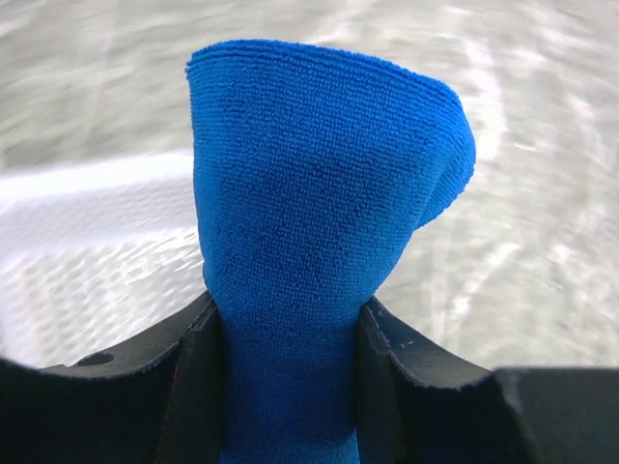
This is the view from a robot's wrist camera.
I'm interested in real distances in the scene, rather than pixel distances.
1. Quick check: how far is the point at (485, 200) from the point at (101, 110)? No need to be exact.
0.38 meters
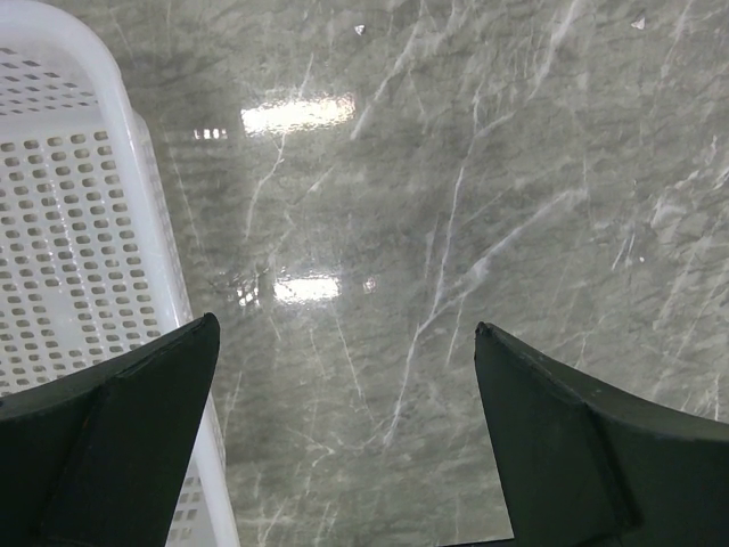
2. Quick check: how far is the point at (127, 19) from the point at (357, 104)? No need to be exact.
0.15 meters
